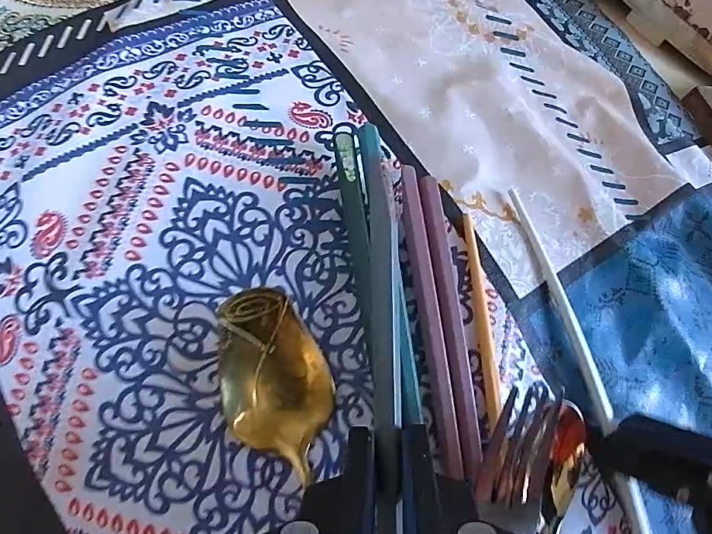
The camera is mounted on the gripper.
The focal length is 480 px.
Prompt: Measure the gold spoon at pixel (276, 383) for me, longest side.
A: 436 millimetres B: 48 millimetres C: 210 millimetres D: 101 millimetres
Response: B

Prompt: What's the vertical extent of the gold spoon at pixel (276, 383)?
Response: 17 millimetres

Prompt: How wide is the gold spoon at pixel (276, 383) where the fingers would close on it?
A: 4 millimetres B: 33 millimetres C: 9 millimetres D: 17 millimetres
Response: B

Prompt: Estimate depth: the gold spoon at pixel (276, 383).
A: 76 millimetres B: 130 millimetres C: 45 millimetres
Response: B

